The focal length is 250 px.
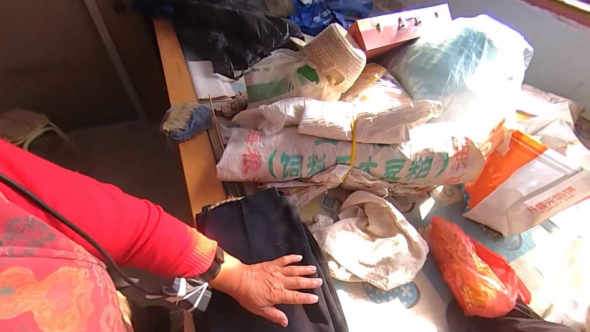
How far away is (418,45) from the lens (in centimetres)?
86.8

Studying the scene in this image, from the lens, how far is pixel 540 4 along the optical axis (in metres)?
1.283

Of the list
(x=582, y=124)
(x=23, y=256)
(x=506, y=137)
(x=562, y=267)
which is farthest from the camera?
(x=582, y=124)

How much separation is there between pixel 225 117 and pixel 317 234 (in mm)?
534

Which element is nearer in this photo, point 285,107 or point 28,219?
point 28,219

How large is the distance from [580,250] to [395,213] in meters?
0.594

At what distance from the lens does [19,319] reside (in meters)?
0.176

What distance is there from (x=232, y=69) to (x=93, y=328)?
0.985 meters

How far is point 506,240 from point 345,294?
1.730ft

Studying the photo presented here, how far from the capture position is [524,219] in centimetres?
66.4

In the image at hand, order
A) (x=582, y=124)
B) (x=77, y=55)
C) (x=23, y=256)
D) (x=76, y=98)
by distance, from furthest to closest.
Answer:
(x=76, y=98) → (x=77, y=55) → (x=582, y=124) → (x=23, y=256)

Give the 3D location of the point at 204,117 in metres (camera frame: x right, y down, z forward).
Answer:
(-0.314, -0.168, 0.860)

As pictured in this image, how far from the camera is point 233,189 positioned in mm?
714

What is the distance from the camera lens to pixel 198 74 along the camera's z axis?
1.057m

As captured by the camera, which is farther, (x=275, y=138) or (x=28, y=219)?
(x=275, y=138)

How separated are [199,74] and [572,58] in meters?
1.664

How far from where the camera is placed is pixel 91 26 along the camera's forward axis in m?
1.413

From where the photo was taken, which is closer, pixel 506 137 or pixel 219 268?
pixel 219 268

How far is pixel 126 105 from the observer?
5.839 feet

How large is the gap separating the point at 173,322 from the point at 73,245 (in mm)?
1020

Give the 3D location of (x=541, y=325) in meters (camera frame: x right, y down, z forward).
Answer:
(0.496, 0.319, 0.498)

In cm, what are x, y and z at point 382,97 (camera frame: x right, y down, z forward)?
(29.9, -23.3, 84.1)

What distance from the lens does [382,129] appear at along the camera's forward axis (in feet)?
1.977
